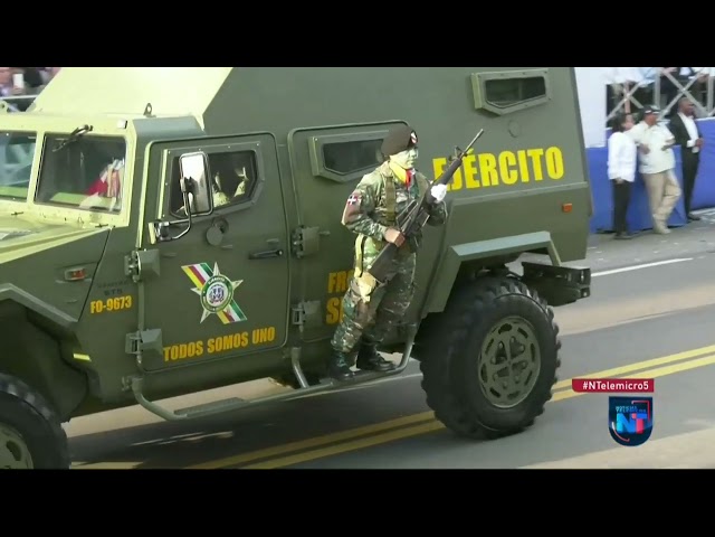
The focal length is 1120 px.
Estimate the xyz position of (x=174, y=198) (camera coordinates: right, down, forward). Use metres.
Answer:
(-1.04, -0.40, 6.34)

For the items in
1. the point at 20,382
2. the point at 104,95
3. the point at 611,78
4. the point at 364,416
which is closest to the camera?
the point at 20,382

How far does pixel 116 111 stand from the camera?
6.84 meters

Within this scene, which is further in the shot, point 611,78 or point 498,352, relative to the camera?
point 611,78

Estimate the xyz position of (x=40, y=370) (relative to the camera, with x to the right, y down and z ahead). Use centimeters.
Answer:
(-178, 57, 629)

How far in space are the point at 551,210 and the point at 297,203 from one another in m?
2.02

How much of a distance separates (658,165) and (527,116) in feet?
29.1

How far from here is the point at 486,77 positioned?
764 cm

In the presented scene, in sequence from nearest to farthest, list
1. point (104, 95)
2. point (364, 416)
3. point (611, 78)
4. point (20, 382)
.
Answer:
point (20, 382)
point (104, 95)
point (364, 416)
point (611, 78)

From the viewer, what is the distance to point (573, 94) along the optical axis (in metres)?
8.12

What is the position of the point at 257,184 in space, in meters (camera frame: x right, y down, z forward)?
(-0.60, -0.50, 6.68)

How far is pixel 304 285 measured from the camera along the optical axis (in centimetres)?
693

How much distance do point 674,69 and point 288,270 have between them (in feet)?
34.9

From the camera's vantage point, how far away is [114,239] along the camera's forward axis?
20.3 ft

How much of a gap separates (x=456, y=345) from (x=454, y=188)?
1.04m

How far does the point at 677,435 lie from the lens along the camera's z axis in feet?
25.3

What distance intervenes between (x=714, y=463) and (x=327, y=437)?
2.60m

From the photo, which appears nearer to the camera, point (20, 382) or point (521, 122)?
point (20, 382)

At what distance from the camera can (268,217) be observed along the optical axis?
6.73 metres

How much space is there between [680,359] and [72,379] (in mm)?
5436

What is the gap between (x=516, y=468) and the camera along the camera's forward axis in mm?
7184

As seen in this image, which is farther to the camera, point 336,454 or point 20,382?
point 336,454

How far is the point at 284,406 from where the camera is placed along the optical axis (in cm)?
873
